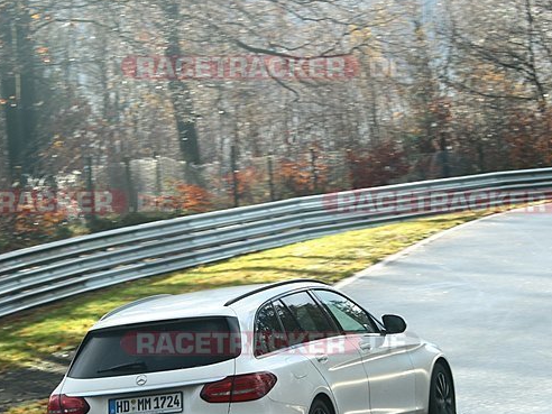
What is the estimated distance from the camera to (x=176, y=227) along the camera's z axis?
150 feet

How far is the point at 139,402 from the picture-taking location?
639 inches

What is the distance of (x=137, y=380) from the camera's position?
16282mm

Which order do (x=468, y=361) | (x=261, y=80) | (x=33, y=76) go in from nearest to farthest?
(x=468, y=361)
(x=33, y=76)
(x=261, y=80)

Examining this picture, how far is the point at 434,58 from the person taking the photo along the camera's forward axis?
78951 mm

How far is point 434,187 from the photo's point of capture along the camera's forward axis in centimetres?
5768

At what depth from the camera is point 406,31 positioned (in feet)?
251

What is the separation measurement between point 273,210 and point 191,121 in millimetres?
17260

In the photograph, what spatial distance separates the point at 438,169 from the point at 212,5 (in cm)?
832

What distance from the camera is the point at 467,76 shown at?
261 ft

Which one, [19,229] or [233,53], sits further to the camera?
[233,53]

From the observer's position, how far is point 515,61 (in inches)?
3141

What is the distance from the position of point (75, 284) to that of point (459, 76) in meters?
39.7

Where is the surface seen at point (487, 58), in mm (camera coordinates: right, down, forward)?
(6797, -4759, 80086)

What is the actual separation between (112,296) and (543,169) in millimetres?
23818

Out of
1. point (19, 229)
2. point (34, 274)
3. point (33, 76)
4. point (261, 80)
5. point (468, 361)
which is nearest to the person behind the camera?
point (468, 361)

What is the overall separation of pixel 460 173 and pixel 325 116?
4827 millimetres

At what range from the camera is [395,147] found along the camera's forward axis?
230 ft

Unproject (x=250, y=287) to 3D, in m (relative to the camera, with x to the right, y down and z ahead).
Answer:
(-0.19, 0.59, 18.29)

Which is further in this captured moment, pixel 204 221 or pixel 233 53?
pixel 233 53

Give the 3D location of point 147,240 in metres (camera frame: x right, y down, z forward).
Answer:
(-2.31, 0.60, 44.70)

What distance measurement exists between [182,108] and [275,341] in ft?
165

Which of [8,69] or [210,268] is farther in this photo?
[8,69]
